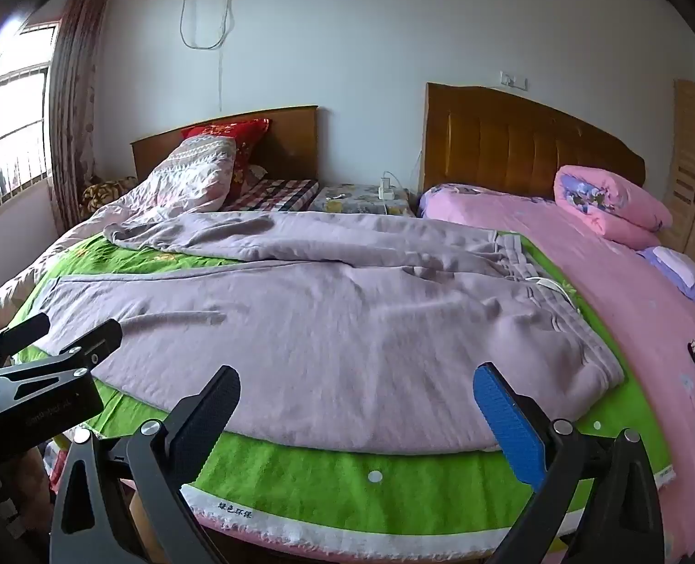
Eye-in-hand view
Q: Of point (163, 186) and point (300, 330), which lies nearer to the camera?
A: point (300, 330)
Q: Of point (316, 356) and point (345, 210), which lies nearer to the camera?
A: point (316, 356)
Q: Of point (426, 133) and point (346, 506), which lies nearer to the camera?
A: point (346, 506)
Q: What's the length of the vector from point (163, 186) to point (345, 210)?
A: 3.3 ft
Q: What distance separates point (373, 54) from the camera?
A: 4.0 ft
